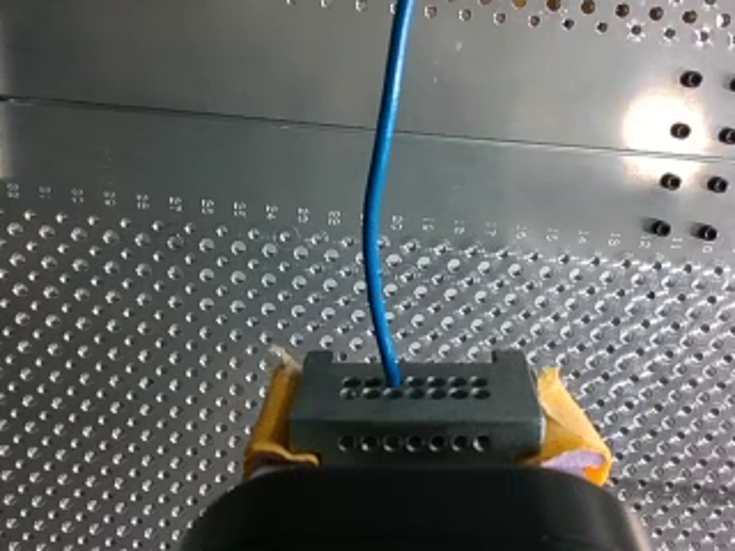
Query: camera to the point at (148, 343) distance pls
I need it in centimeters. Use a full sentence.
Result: The point at (148, 343) appears at a camera distance of 47.0 centimeters.
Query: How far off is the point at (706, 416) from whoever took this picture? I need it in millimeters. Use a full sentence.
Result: The point at (706, 416) lies at roughly 469 millimeters from the camera.
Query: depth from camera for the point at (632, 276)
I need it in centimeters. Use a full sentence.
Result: From the viewpoint of this photo, the point at (632, 276) is 44.4 centimeters away.
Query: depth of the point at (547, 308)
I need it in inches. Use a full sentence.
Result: The estimated depth of the point at (547, 308) from the camera is 17.8 inches.
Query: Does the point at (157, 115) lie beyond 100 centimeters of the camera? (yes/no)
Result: no
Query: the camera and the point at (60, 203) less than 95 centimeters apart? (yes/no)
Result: yes
